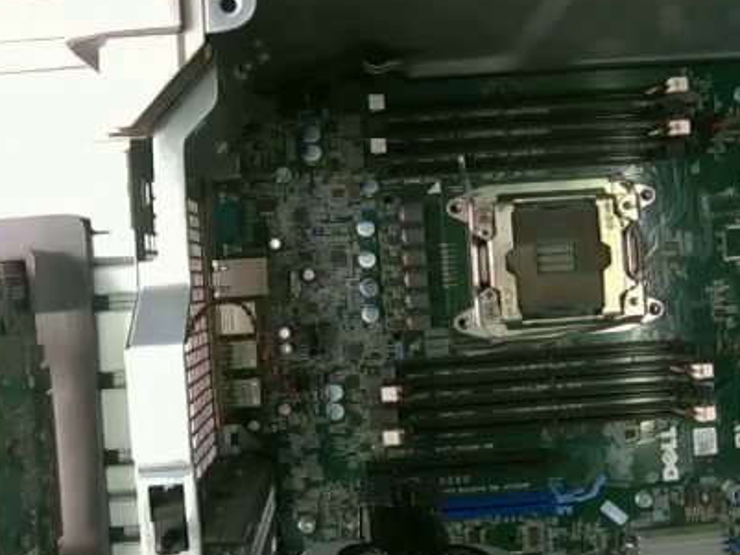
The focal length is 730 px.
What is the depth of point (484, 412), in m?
0.352
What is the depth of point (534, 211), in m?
0.352
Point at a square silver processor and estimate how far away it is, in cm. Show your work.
Pixel: (554, 246)
Opposite edges: (472, 265), (643, 251)
Size in pixels = sqrt((643 - 472)^2 + (265 - 251)^2) = 172 px
Actual size ≈ 8.4 cm
Depth = focal length * actual size / size in pixels = 730 * 8.4 / 172 = 35.7 cm
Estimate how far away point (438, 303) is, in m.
0.354
